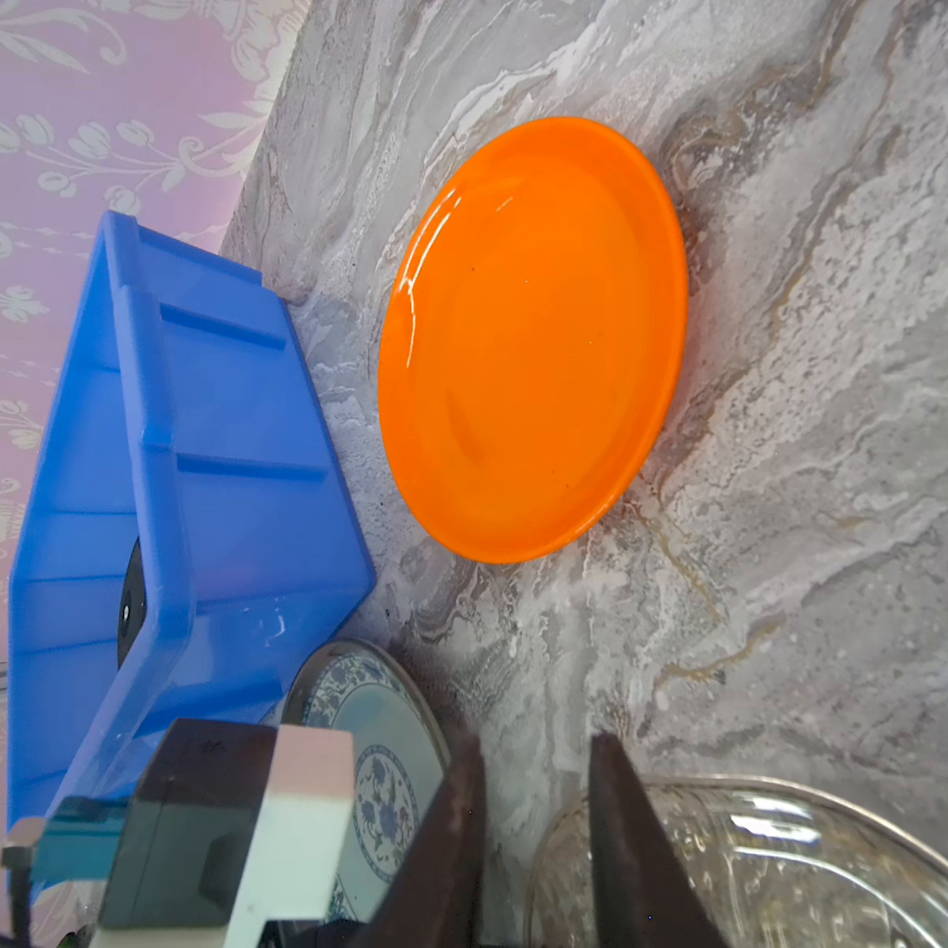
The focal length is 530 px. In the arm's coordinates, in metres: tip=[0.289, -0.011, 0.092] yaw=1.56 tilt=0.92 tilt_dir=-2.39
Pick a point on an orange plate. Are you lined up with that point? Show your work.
Orange plate: pixel (538, 307)
Where the gripper would land if it went straight down: (716, 679)
Error right in the image ~ -0.059 m
Error up in the image ~ 0.121 m
Image right, in the arm's axes = (cos(yaw), sin(yaw)) = (cos(1.56), sin(1.56)) = (0.011, 1.000)
Image up, in the arm's axes = (-sin(yaw), cos(yaw)) = (-1.000, 0.011)
Move = error right * image right + error up * image up = -0.059 * (0.011, 1.000) + 0.121 * (-1.000, 0.011) = (-0.122, -0.058) m
Target = tip + move = (0.289, -0.011) + (-0.122, -0.058) = (0.167, -0.069) m
Length of the move = sqrt((-0.122)**2 + (-0.058)**2) = 0.135 m
Lined up (within 0.02 m)? 0.135 >= 0.02, so no
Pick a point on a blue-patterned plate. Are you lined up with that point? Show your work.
Blue-patterned plate: pixel (353, 693)
Where the gripper would land if it went straight down: (716, 679)
Error right in the image ~ -0.186 m
Error up in the image ~ -0.032 m
Image right, in the arm's axes = (cos(yaw), sin(yaw)) = (cos(1.56), sin(1.56)) = (0.011, 1.000)
Image up, in the arm's axes = (-sin(yaw), cos(yaw)) = (-1.000, 0.011)
Move = error right * image right + error up * image up = -0.186 * (0.011, 1.000) + (-0.032) * (-1.000, 0.011) = (0.030, -0.186) m
Target = tip + move = (0.289, -0.011) + (0.030, -0.186) = (0.319, -0.197) m
Length of the move = sqrt(0.030**2 + (-0.186)**2) = 0.188 m
Lined up (within 0.02 m)? 0.188 >= 0.02, so no
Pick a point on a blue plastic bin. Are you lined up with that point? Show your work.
Blue plastic bin: pixel (185, 456)
Where the gripper would land if it went straight down: (716, 679)
Error right in the image ~ -0.191 m
Error up in the image ~ 0.073 m
Image right, in the arm's axes = (cos(yaw), sin(yaw)) = (cos(1.56), sin(1.56)) = (0.011, 1.000)
Image up, in the arm's axes = (-sin(yaw), cos(yaw)) = (-1.000, 0.011)
Move = error right * image right + error up * image up = -0.191 * (0.011, 1.000) + 0.073 * (-1.000, 0.011) = (-0.075, -0.190) m
Target = tip + move = (0.289, -0.011) + (-0.075, -0.190) = (0.214, -0.201) m
Length of the move = sqrt((-0.075)**2 + (-0.190)**2) = 0.204 m
Lined up (within 0.02 m)? 0.204 >= 0.02, so no
